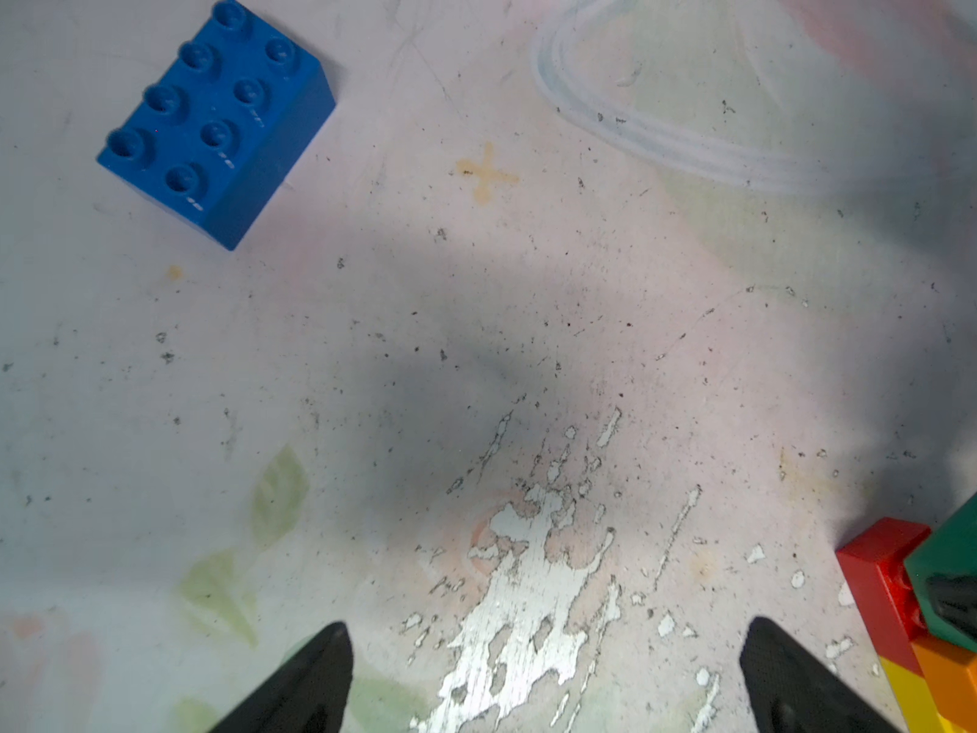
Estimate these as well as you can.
[INFO] the blue brick in-plane fingertip correction: Left: 100 millimetres / up: 101 millimetres
[INFO] the blue brick approach depth from the jaw tips: 82 millimetres
